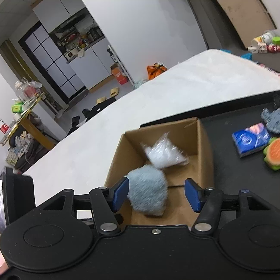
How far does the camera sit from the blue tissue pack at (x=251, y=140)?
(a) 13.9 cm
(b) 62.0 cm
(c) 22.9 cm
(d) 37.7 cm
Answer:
(c) 22.9 cm
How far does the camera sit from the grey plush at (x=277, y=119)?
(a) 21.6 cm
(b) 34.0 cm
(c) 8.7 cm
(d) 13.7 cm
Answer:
(a) 21.6 cm
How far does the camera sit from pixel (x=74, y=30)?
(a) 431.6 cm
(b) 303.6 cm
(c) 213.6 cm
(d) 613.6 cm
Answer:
(c) 213.6 cm
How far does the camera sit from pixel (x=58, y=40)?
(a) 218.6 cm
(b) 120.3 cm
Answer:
(a) 218.6 cm
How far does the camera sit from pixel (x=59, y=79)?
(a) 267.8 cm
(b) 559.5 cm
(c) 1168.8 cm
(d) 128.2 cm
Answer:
(a) 267.8 cm
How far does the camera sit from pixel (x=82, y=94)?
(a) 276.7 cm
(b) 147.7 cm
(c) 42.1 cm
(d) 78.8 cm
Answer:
(a) 276.7 cm
